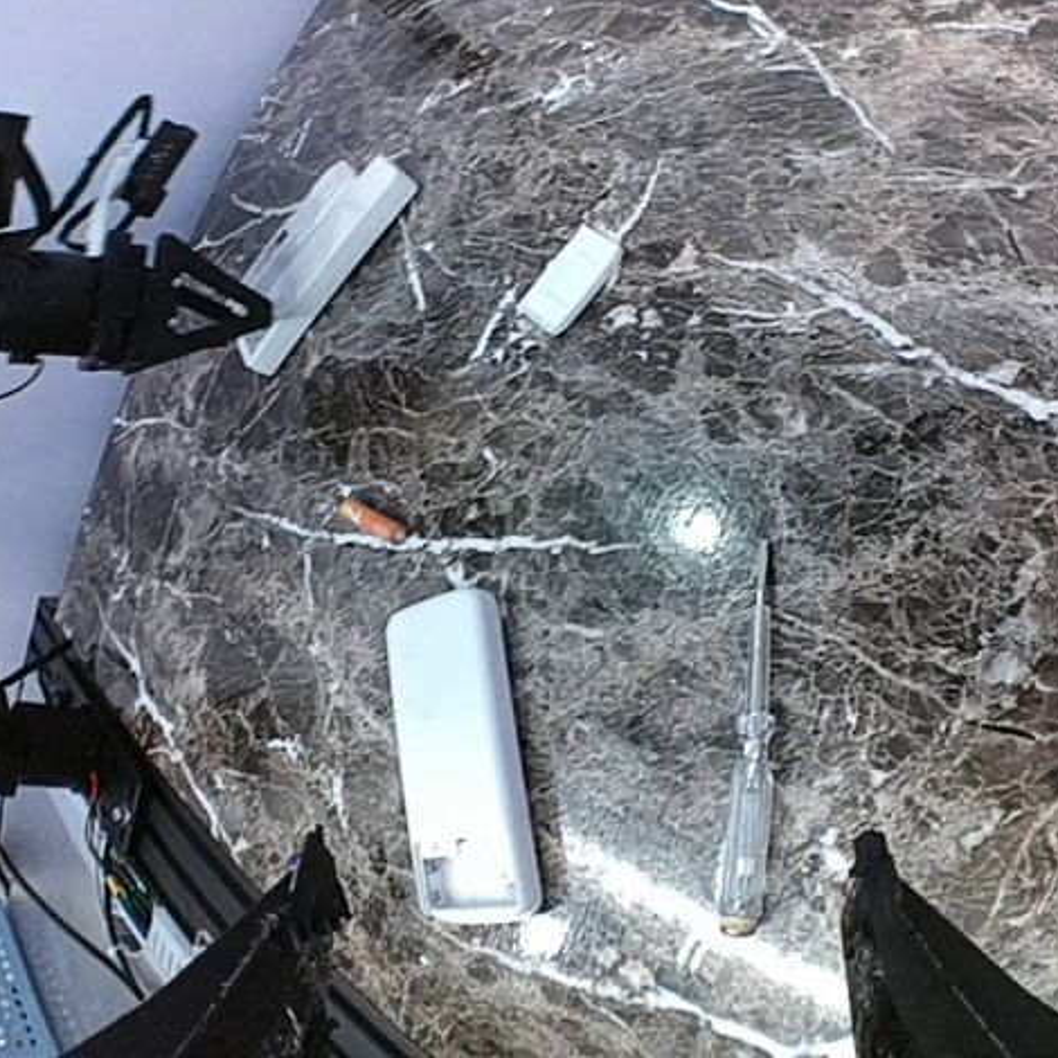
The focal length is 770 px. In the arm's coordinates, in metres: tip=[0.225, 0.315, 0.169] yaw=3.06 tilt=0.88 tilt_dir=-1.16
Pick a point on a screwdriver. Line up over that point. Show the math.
Screwdriver: at (750, 793)
Spot straight below the gripper: (837, 810)
Gap right in the picture ≈ -0.027 m
Gap up in the picture ≈ 0.007 m
Picture right, in the arm's axes = (cos(yaw), sin(yaw)) = (cos(3.06), sin(3.06)) = (-0.997, 0.082)
Picture up, in the arm's axes = (-sin(yaw), cos(yaw)) = (-0.082, -0.997)
Move = gap right × picture right + gap up × picture up = -0.027 × (-0.997, 0.082) + 0.007 × (-0.082, -0.997) = (0.026, -0.009) m
Goal = tip + move = (0.225, 0.315) + (0.026, -0.009) = (0.251, 0.306) m
Length of the move = √(0.026² + (-0.009)²) = 0.028 m
Lined up before the move (within 0.02 m)? 0.028 ≥ 0.02, so no
